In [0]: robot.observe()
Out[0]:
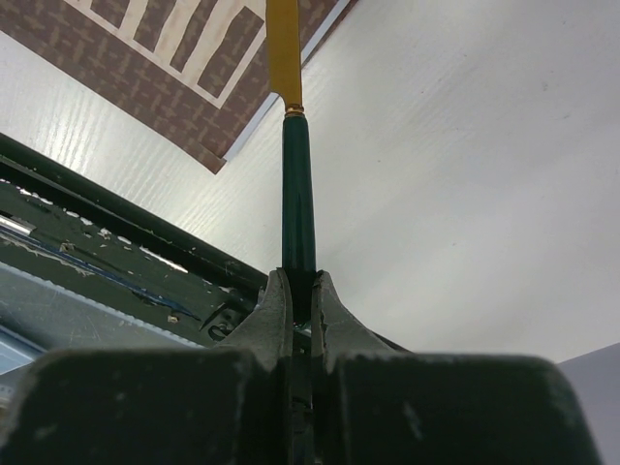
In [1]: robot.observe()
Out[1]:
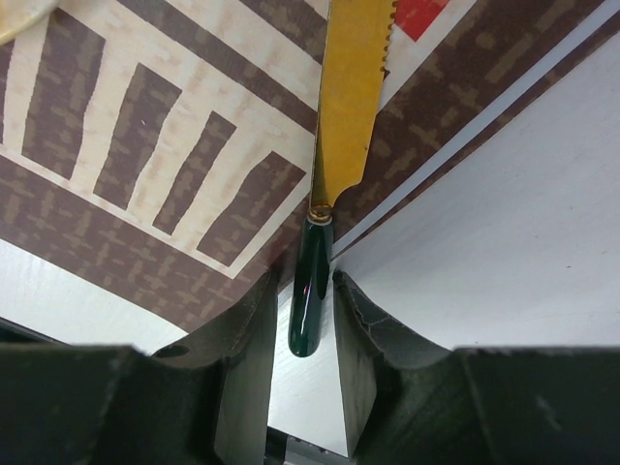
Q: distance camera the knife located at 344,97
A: 0.098 m.
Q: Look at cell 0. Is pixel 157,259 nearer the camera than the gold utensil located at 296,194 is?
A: No.
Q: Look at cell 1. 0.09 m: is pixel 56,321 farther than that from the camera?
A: Yes.
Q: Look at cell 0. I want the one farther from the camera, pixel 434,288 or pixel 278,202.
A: Pixel 434,288.
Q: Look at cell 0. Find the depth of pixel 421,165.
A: 0.259 m.
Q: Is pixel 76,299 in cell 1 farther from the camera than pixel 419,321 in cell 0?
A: No.
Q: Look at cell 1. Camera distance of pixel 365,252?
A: 0.139 m.
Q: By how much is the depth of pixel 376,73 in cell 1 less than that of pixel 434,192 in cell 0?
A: 0.180 m.
